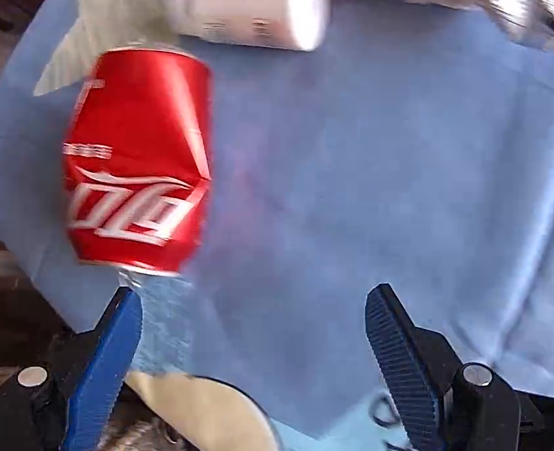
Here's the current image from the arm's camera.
- the spot at <332, 239> depth value: 19.3 centimetres
- the spot at <385, 361> depth value: 10.0 centimetres
- the spot at <515, 122> depth value: 17.1 centimetres
- the spot at <399, 165> depth value: 18.8 centimetres
- the spot at <123, 103> depth value: 18.3 centimetres
- the spot at <195, 410> depth value: 20.1 centimetres
